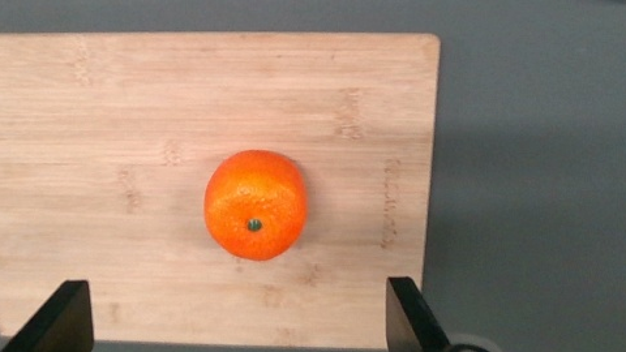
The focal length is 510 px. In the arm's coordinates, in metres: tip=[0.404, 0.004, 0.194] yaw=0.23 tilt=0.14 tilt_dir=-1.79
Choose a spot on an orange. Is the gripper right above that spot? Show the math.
Orange: at (256, 193)
Spot straight below the gripper: (271, 166)
Offset right in the image ~ -0.009 m
Offset up in the image ~ -0.012 m
Image right, in the arm's axes = (cos(yaw), sin(yaw)) = (cos(0.23), sin(0.23)) = (0.974, 0.228)
Image up, in the arm's axes = (-sin(yaw), cos(yaw)) = (-0.228, 0.974)
Move = offset right * image right + offset up * image up = -0.009 * (0.974, 0.228) + (-0.012) * (-0.228, 0.974) = (-0.006, -0.014) m
New position = tip + move = (0.404, 0.004) + (-0.006, -0.014) = (0.398, -0.010) m
Distance to move = sqrt((-0.006)**2 + (-0.014)**2) = 0.015 m
Lined up (within 0.02 m)? 0.015 < 0.02, so yes
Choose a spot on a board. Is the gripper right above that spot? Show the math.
Board: at (102, 133)
Spot straight below the gripper: (271, 166)
Offset right in the image ~ -0.122 m
Offset up in the image ~ 0.013 m
Image right, in the arm's axes = (cos(yaw), sin(yaw)) = (cos(0.23), sin(0.23)) = (0.974, 0.228)
Image up, in the arm's axes = (-sin(yaw), cos(yaw)) = (-0.228, 0.974)
Move = offset right * image right + offset up * image up = -0.122 * (0.974, 0.228) + 0.013 * (-0.228, 0.974) = (-0.122, -0.015) m
New position = tip + move = (0.404, 0.004) + (-0.122, -0.015) = (0.282, -0.011) m
Distance to move = sqrt((-0.122)**2 + (-0.015)**2) = 0.123 m
Lined up (within 0.02 m)? 0.123 >= 0.02, so no
